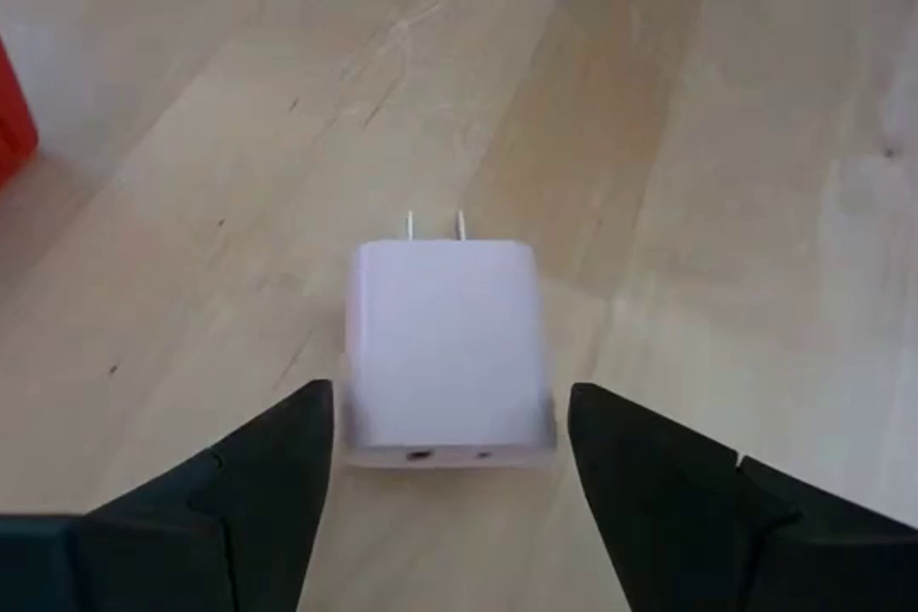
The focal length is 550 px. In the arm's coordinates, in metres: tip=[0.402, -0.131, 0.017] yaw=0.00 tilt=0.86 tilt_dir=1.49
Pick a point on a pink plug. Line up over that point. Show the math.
Pink plug: pixel (444, 354)
Where the gripper would land: (436, 407)
Error right in the picture ≈ 0.002 m
Error up in the picture ≈ 0.009 m
Picture right, in the arm's axes = (cos(yaw), sin(yaw)) = (cos(0.00), sin(0.00)) = (1.000, 0.000)
Picture up, in the arm's axes = (-sin(yaw), cos(yaw)) = (0.000, 1.000)
Move = error right · picture right + error up · picture up = 0.002 · (1.000, 0.000) + 0.009 · (0.000, 1.000) = (0.002, 0.009) m
Target = tip + move = (0.402, -0.131) + (0.002, 0.009) = (0.404, -0.122) m
Distance to move = √(0.002² + 0.009²) = 0.009 m
Already lined up (within 0.02 m)? 0.009 < 0.02, so yes
